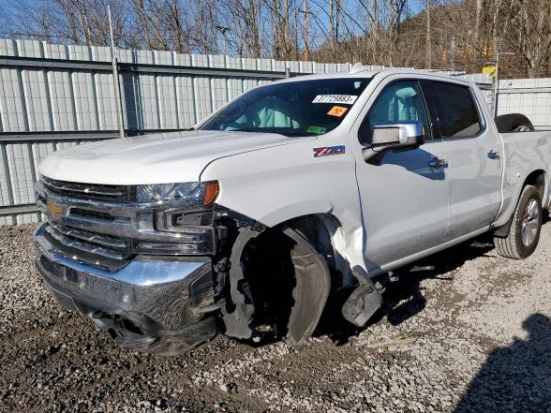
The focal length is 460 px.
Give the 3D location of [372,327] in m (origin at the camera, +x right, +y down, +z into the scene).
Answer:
(0.78, 0.97, 3.69)

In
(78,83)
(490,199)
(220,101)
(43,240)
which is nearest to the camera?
(43,240)

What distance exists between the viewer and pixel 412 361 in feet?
10.4

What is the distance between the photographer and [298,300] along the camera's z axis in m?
2.92

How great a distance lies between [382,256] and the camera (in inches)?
133

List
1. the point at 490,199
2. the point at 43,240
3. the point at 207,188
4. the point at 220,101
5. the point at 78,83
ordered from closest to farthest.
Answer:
the point at 207,188
the point at 43,240
the point at 490,199
the point at 78,83
the point at 220,101

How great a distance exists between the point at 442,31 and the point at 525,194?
1449cm

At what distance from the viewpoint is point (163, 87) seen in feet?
26.0

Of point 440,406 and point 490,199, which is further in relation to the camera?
point 490,199

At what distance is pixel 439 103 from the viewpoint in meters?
4.07

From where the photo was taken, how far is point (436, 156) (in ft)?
12.2

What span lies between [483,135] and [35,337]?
167 inches

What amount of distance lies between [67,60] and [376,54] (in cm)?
1055

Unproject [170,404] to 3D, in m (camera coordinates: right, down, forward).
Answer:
(-0.62, 1.17, 2.73)

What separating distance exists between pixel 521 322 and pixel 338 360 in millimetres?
1645

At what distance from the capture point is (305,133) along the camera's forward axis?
3131mm

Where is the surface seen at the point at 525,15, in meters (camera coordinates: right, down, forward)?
(8.57, -6.56, 15.68)

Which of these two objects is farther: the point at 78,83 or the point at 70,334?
the point at 78,83

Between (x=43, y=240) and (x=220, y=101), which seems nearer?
(x=43, y=240)

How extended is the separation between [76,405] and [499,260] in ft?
15.1

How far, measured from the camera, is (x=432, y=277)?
15.7ft

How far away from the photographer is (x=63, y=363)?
3135mm

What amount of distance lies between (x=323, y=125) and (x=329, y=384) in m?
1.72
